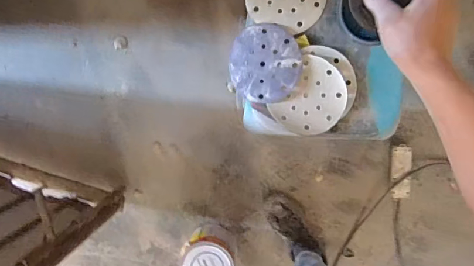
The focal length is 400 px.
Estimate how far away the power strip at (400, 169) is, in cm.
118.6
